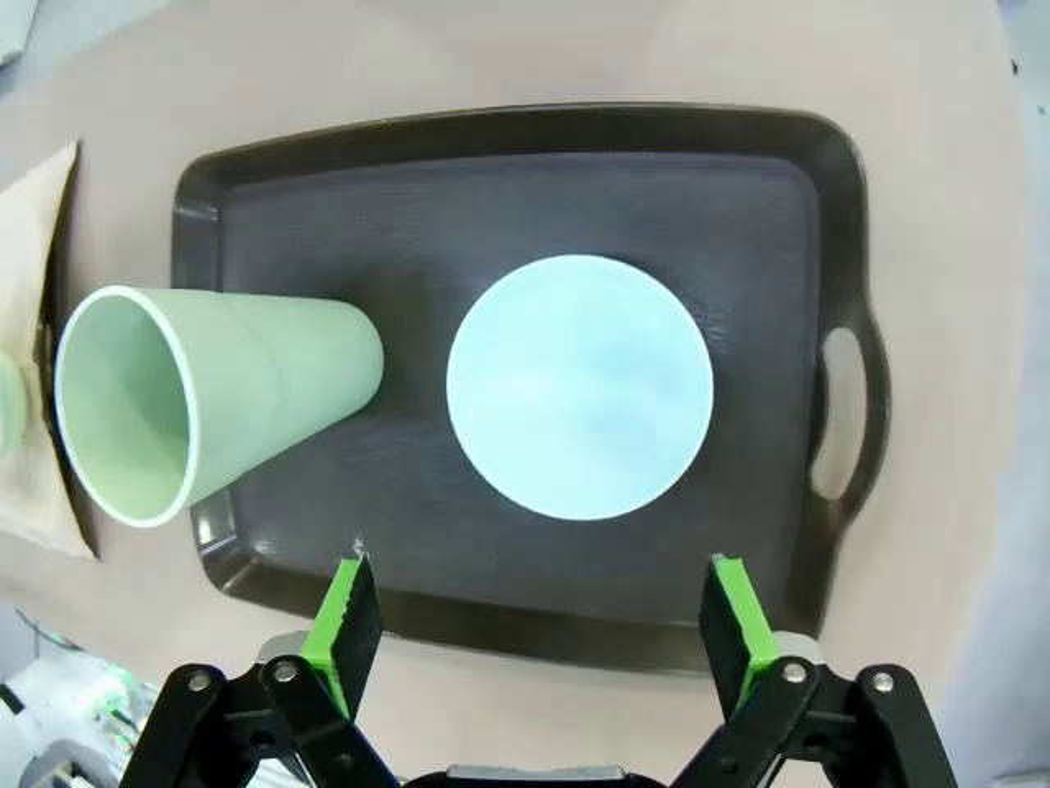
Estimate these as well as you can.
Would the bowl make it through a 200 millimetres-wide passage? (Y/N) Y.
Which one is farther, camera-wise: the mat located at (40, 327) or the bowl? The mat.
